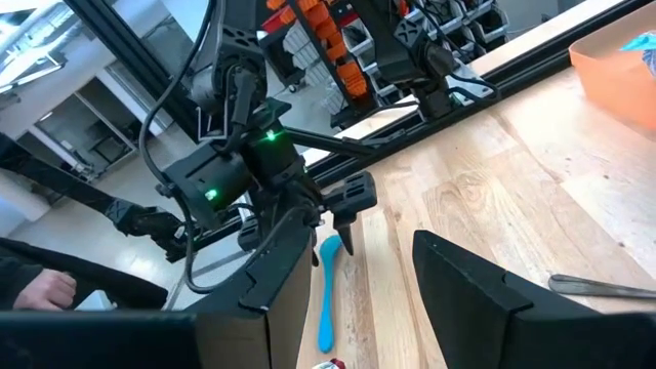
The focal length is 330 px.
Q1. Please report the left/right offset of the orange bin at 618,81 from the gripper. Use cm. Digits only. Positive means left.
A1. -29.4

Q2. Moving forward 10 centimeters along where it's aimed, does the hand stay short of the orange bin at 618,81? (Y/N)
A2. Y

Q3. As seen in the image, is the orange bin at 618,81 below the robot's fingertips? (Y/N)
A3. N

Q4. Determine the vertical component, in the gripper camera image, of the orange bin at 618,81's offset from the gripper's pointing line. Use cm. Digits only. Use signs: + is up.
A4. 3.8

